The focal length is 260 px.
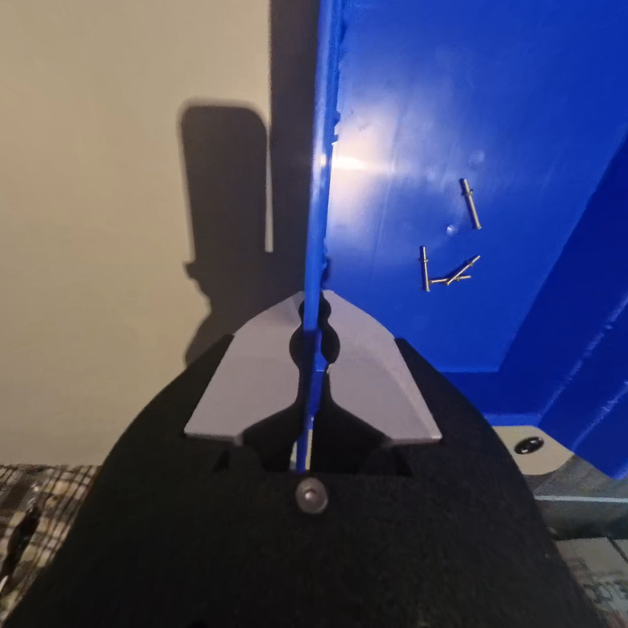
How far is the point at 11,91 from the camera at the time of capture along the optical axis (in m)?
0.136

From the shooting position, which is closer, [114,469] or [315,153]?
[114,469]

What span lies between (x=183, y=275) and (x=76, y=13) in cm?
13.3

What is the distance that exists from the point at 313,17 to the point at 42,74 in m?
0.140

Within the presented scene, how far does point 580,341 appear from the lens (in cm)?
18.6

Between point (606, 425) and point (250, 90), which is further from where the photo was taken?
point (606, 425)

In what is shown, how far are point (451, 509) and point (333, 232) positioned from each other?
0.161m

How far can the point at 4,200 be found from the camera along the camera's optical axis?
160 mm

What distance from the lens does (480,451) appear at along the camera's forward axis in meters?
0.061

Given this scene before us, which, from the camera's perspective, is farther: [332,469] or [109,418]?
[109,418]

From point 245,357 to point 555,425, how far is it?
24.7cm

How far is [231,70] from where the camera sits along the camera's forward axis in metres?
0.138

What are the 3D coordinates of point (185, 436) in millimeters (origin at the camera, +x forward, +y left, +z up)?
(63, 31, -29)

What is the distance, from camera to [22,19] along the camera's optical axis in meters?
0.124

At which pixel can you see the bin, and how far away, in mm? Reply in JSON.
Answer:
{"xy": [442, 102], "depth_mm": 147}

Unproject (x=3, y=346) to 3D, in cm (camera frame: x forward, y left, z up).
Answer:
(21.0, 24.8, -2.6)

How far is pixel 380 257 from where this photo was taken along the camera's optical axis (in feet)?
0.624

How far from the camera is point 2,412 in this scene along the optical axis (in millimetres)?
244
